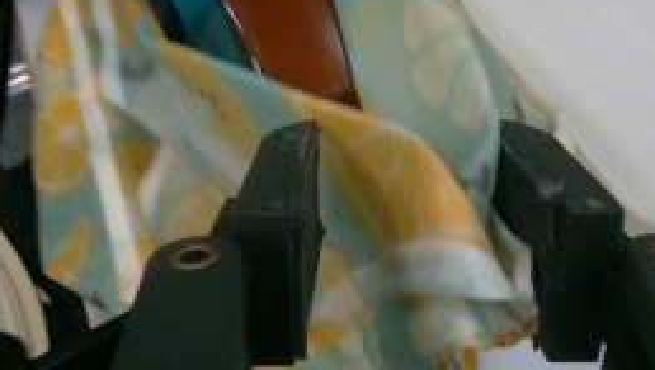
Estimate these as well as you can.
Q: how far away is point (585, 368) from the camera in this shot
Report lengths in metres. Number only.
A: 0.258
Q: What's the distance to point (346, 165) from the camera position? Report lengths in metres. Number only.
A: 0.108
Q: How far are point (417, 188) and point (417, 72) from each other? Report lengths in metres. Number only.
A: 0.028
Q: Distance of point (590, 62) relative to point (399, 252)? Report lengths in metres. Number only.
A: 0.301
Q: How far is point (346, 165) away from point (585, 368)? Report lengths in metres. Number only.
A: 0.212
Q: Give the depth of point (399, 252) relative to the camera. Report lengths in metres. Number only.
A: 0.099
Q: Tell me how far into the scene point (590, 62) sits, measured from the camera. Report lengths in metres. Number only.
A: 0.339
